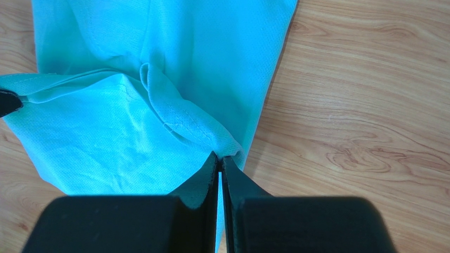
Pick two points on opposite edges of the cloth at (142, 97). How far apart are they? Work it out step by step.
Real size ~ 19.3 cm
Opposite edges: (19, 97), (264, 97)
Size in pixels = 264 - 19 = 245 px
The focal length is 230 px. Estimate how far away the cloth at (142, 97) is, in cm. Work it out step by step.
Depth = focal length * real size / size in pixels = 230 * 19.3 / 245 = 18.1 cm
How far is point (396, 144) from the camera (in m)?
0.163
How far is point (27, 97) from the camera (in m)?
0.179
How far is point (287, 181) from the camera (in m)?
0.194
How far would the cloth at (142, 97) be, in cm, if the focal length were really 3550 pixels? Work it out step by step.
Depth = focal length * real size / size in pixels = 3550 * 19.3 / 245 = 279.7 cm
